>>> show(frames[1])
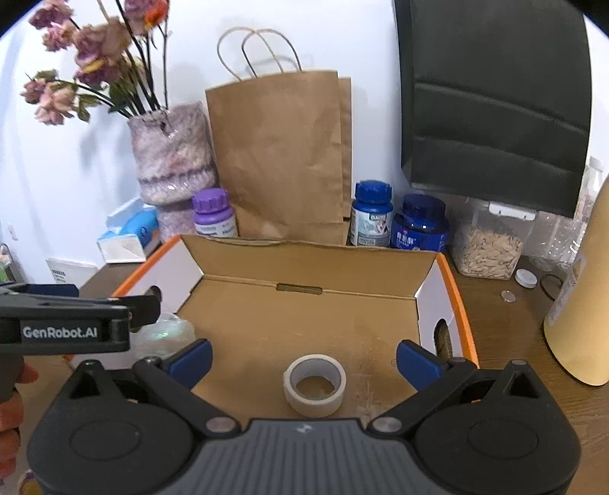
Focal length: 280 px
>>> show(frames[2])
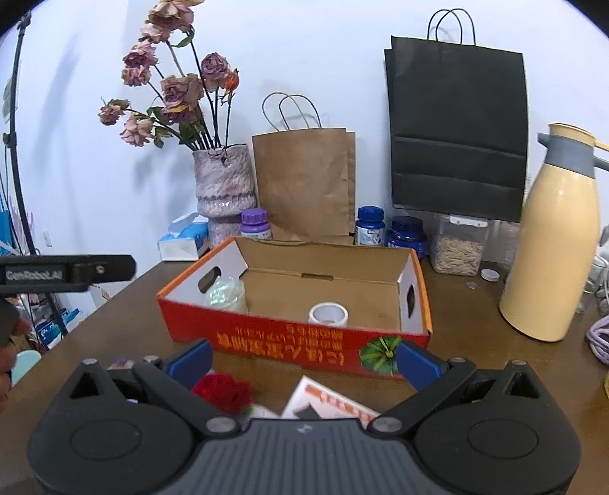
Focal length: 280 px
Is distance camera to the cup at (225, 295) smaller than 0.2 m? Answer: no
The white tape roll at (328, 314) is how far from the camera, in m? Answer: approximately 0.376 m
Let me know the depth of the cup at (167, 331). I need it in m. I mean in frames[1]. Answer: approximately 0.222 m
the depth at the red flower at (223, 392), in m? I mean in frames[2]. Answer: approximately 0.214 m
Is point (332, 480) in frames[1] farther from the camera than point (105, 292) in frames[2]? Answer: no
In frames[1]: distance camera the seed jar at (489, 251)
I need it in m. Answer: approximately 0.327 m
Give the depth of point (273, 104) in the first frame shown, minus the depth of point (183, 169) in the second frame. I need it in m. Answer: -0.350 m
